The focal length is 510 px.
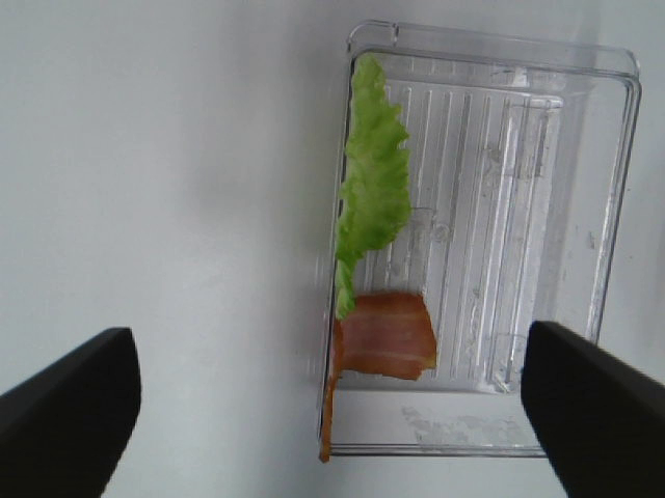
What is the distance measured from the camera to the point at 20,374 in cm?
26.8

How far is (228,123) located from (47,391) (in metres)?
0.192

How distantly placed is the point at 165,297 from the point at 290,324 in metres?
0.068

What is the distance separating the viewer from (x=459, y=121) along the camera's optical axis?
0.276 m

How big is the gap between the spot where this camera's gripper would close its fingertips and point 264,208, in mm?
159

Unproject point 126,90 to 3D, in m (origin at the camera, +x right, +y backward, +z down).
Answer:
(-0.100, -0.253, -0.066)

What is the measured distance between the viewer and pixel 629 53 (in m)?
0.281

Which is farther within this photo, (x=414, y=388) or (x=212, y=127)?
(x=414, y=388)

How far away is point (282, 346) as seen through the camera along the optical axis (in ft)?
0.932

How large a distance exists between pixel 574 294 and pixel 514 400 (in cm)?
7.2

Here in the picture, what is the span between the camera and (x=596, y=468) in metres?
0.093

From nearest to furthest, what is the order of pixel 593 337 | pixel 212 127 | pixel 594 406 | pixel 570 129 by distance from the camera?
pixel 594 406, pixel 212 127, pixel 570 129, pixel 593 337

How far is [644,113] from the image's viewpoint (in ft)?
0.945

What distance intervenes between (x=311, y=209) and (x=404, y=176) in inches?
2.08

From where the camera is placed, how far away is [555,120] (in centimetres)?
28.2

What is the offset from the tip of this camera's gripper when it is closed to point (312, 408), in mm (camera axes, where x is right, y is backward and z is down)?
(-10, -171, 72)

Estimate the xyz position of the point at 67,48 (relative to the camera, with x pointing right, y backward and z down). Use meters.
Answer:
(-0.126, -0.247, -0.085)

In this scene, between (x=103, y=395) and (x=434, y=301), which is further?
(x=434, y=301)

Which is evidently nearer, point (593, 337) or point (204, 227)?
point (204, 227)

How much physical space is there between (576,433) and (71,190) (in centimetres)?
24.3

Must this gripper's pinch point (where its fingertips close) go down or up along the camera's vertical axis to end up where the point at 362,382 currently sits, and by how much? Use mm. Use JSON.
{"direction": "down", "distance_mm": 57}

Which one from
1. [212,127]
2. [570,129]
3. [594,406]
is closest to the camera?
[594,406]

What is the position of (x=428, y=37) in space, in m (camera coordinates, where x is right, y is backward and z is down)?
(0.051, -0.266, -0.097)

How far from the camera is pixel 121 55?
0.250 metres

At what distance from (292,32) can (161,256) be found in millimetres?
133

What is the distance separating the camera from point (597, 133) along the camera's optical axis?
0.286 meters

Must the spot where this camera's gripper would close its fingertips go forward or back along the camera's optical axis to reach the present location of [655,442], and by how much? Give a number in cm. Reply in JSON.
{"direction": "back", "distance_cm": 4.4}
